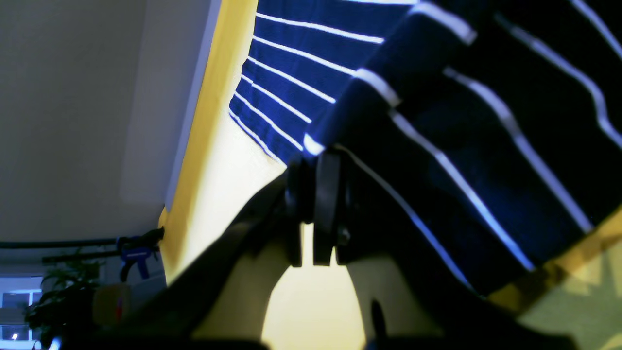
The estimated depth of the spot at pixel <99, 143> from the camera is 23.5 in.
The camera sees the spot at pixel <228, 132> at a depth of 17.6 in.
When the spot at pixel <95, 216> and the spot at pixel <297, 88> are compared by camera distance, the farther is the spot at pixel <95, 216>.
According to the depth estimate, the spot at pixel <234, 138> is 16.8 in from the camera.
